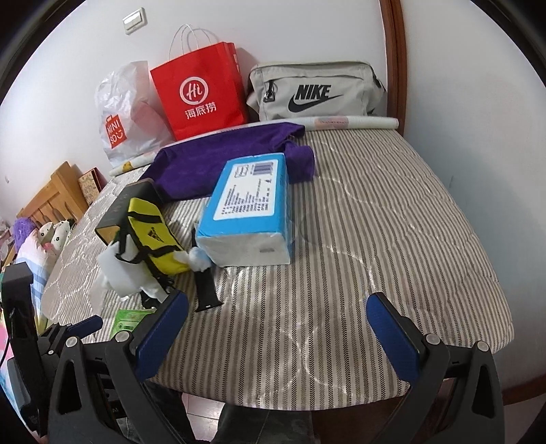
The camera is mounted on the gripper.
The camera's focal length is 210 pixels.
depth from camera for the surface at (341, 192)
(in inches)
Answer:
12.1 inches.
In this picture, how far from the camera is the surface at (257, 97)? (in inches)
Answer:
19.2 inches.
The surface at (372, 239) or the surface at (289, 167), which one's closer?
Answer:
The surface at (372, 239).
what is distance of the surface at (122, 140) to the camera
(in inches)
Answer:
18.3 inches.
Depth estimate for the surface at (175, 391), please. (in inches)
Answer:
6.0 inches.
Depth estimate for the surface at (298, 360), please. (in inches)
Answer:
6.5 inches.
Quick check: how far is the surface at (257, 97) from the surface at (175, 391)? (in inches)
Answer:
24.7 inches.
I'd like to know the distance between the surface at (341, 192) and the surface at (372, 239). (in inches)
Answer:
3.9 inches.
